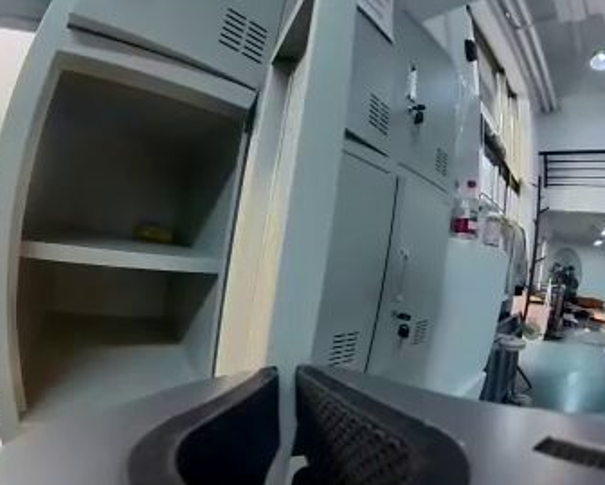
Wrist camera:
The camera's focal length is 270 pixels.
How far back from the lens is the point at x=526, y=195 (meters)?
4.462
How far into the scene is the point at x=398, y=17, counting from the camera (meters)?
0.527
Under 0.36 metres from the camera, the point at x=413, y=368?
no
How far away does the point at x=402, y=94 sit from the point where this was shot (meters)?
0.540
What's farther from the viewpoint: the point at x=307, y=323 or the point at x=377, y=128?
point at x=377, y=128
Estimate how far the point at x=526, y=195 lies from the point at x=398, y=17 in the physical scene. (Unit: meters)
5.693
